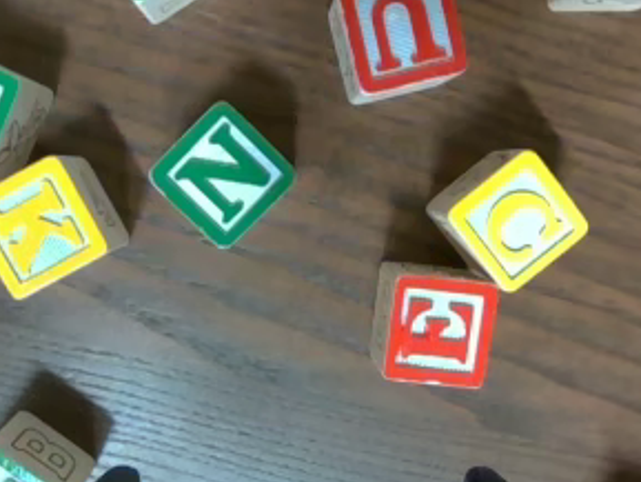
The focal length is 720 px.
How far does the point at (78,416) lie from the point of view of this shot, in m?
0.228 m

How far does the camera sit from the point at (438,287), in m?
0.200 m

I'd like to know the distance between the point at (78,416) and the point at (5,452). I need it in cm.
3.1 cm

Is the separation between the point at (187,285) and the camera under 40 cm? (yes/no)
yes

